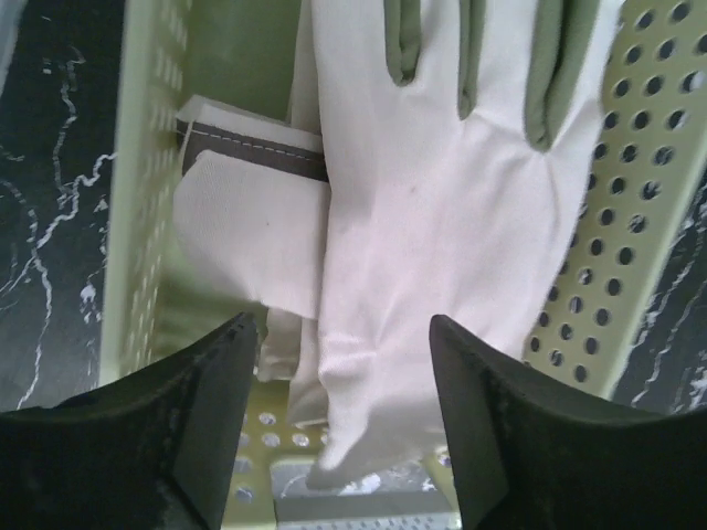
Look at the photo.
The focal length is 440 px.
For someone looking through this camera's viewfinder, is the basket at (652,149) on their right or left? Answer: right
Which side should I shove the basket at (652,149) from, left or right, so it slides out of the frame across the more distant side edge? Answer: right
